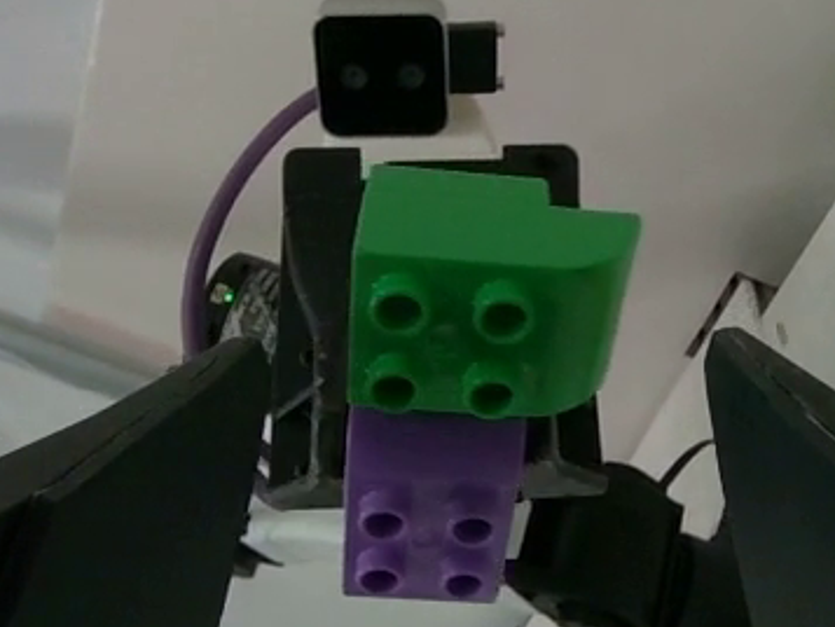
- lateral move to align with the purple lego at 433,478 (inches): left: 0.4
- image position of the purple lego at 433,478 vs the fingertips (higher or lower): lower
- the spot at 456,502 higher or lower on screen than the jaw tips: lower
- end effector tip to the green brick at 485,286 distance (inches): 0.6
